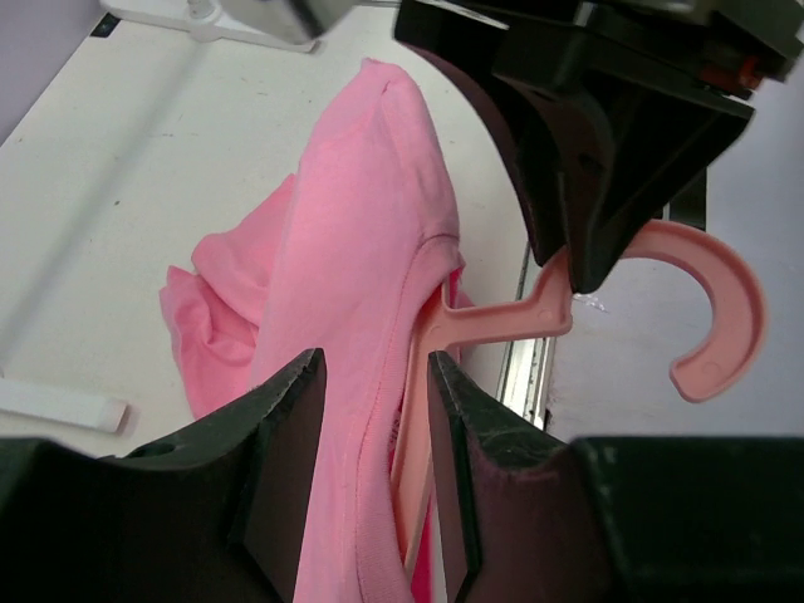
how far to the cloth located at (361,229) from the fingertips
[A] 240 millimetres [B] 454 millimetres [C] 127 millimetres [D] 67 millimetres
C
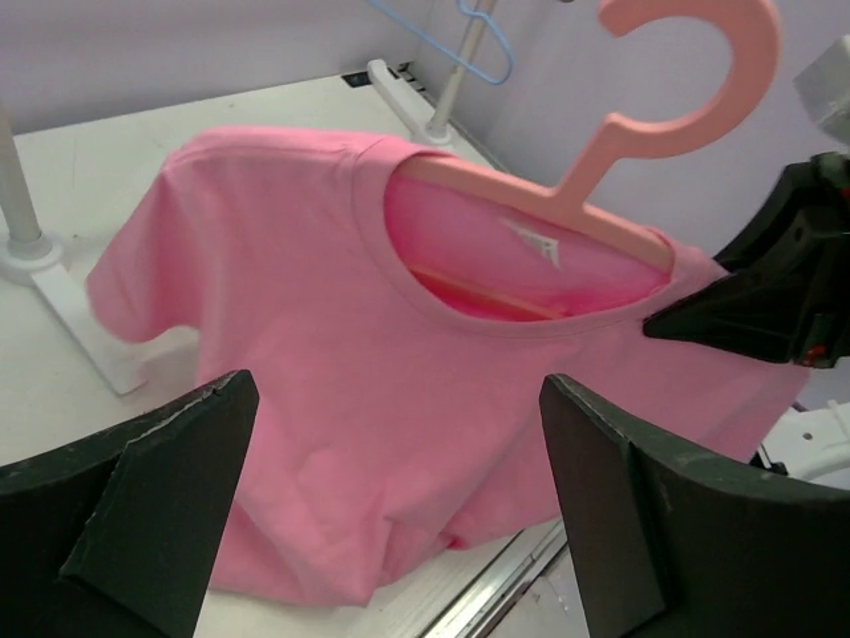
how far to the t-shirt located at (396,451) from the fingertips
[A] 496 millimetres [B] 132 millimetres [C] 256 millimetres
C
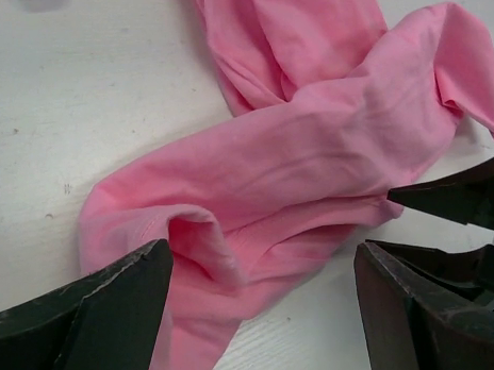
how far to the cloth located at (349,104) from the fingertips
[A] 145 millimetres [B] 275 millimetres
A
